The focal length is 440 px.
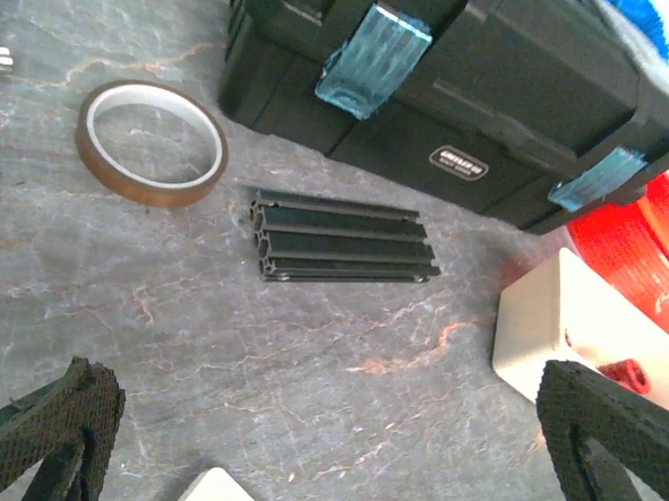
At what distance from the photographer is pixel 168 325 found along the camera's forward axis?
24.4 cm

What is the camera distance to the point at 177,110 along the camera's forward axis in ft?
1.035

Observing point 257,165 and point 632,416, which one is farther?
point 257,165

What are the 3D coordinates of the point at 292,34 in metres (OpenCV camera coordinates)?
(-0.024, -0.128, 0.267)

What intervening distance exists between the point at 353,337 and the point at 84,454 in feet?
0.754

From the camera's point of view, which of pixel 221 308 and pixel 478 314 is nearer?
pixel 221 308

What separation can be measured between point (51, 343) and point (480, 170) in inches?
13.56

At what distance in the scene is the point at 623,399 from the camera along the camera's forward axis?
0.073 meters

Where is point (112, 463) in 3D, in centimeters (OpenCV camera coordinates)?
(-10.0, 9.6, 20.0)

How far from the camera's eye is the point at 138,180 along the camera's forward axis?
261 millimetres

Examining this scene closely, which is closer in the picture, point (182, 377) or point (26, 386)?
point (26, 386)

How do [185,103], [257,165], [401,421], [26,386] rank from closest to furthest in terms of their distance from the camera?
1. [26,386]
2. [401,421]
3. [185,103]
4. [257,165]

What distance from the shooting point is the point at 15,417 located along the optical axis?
0.069 meters

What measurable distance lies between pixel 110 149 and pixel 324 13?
0.154 meters

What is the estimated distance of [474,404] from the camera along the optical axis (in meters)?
0.336

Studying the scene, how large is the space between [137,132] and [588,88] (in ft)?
1.041

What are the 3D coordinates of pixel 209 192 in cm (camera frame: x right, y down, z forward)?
(-8.2, -3.8, 30.3)

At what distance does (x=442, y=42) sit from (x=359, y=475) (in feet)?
0.877

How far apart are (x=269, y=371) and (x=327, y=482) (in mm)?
69

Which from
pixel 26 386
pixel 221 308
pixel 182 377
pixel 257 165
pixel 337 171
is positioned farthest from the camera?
pixel 337 171

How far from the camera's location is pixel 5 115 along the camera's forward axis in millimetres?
254

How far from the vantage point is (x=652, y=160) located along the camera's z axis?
38.9cm

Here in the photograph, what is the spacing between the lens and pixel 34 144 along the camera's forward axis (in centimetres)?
25.5
